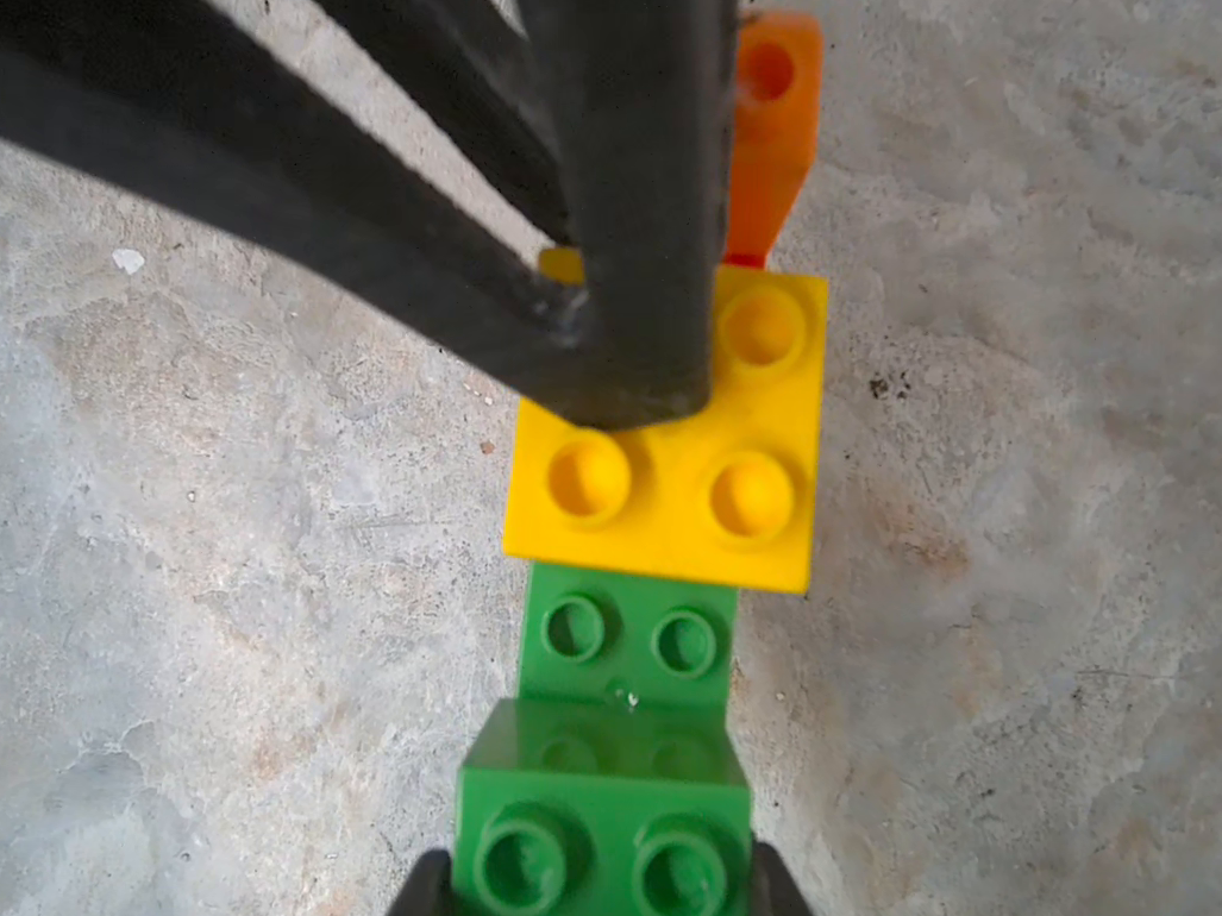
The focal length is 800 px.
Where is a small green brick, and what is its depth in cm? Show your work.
Location: (603, 803)
Edge pixels: (457, 832), (749, 855)
Apparent size = √((749 − 457)² + (855 − 832)²) = 293 px
True size ≈ 3.1 cm
Depth = focal length × true size ÷ apparent size = 800 × 3.1 ÷ 293 = 8.5 cm
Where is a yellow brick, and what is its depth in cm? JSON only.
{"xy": [674, 500], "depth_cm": 9.6}
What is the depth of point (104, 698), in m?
0.219
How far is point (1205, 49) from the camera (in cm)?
24.0
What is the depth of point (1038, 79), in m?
0.240
